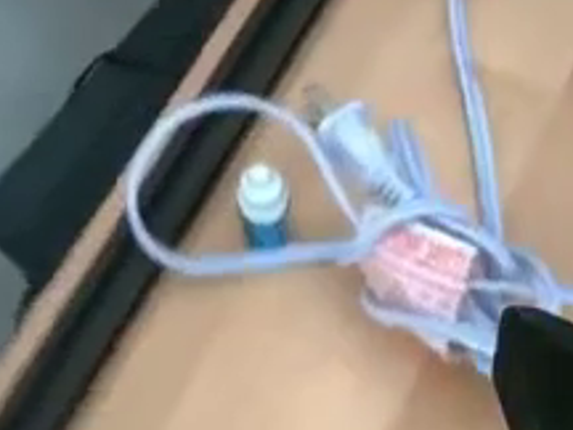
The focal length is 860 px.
direct distance the small blue-capped bottle at (261,208)–the spot at (515,86): 118 millimetres
direct distance the spot at (51,306)–the spot at (311,25): 160 millimetres
further back: the spot at (309,354) or the spot at (78,54): the spot at (78,54)
